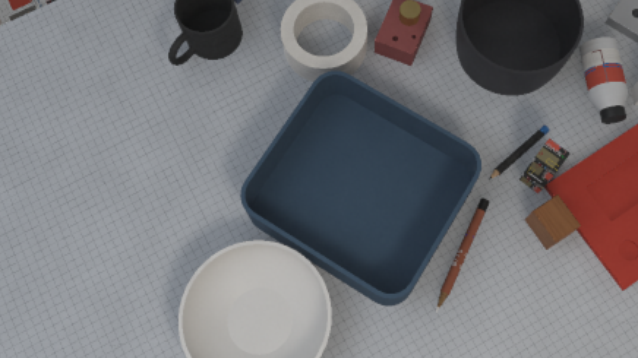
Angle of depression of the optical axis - 74 deg
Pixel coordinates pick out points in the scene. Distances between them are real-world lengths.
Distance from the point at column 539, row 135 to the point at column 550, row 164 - 10 cm
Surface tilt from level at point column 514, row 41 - 0 deg
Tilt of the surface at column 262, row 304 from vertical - 90 deg
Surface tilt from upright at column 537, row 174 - 0 deg
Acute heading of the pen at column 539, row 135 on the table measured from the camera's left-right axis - 40 deg
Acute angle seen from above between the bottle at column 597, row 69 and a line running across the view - 85 deg
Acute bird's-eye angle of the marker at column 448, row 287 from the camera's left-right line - 63 deg
